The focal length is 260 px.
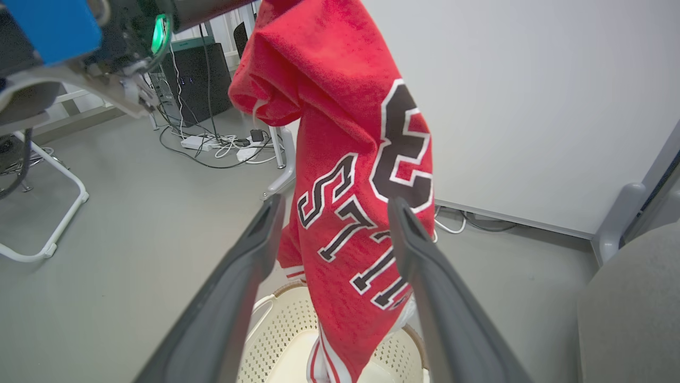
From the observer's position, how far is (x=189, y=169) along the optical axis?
4.109 ft

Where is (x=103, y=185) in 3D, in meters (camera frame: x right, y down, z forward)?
(-1.121, -0.027, 1.204)

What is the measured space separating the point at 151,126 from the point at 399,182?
221.8 centimetres

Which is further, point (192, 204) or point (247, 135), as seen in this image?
point (247, 135)

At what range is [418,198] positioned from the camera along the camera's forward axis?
135 millimetres

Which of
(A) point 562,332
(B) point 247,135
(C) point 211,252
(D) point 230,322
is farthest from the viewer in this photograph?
(B) point 247,135

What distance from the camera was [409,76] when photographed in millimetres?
637

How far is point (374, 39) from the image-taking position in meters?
0.119

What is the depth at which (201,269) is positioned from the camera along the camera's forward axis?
74.5 cm

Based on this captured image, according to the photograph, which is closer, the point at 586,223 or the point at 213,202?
the point at 586,223

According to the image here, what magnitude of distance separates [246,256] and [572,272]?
85.8 cm

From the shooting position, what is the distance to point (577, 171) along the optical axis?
57.0 centimetres

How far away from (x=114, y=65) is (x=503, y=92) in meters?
0.661

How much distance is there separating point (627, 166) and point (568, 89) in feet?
0.704

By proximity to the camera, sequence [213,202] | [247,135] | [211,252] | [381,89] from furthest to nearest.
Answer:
[247,135] > [213,202] > [211,252] > [381,89]

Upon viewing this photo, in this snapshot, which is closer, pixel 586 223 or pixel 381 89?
pixel 381 89

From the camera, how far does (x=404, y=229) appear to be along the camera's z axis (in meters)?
0.090

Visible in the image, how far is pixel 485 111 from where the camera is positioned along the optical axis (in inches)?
23.58

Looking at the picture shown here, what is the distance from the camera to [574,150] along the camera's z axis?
1.811ft

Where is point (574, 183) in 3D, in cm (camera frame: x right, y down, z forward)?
(55.2, -1.8, 58.5)

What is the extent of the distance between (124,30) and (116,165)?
5.306ft

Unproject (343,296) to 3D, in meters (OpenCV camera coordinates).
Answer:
(0.004, 0.071, 0.175)

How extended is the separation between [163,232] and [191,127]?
1.128 m
